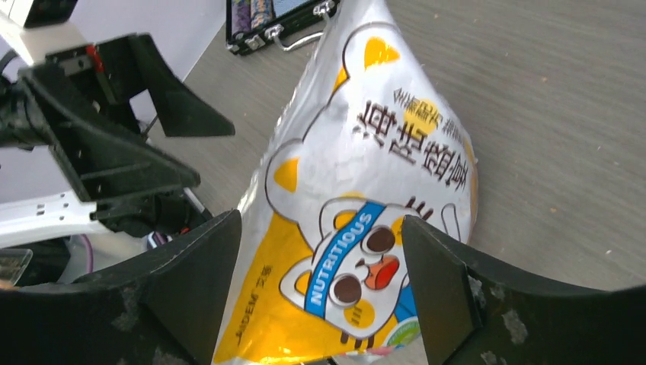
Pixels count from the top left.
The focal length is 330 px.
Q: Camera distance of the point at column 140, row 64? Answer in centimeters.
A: 30.0
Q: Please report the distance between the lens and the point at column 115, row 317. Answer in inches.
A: 2.4
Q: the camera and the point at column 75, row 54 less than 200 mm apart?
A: no
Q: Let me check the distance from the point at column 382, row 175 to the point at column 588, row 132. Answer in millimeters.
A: 282
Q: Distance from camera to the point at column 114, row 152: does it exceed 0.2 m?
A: yes
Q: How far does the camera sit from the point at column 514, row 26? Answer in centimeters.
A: 41.4
